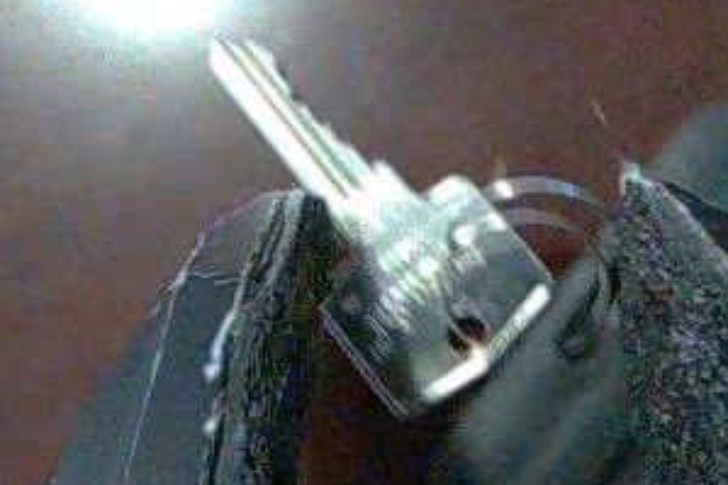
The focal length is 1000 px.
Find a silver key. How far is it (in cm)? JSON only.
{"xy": [385, 249], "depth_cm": 11.6}
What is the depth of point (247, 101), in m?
0.127
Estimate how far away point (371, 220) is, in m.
0.115
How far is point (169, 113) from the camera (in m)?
0.132
